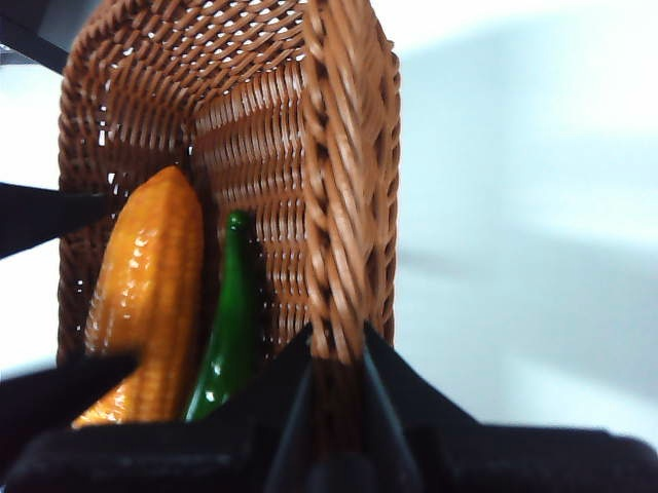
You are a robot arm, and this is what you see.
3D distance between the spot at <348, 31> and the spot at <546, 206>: 7.2 inches
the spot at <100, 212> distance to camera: 8.9 inches
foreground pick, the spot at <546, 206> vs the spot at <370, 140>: The spot at <370, 140>
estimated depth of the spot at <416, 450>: 2.8 inches
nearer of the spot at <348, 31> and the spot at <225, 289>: The spot at <348, 31>
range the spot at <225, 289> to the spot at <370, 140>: 4.5 inches
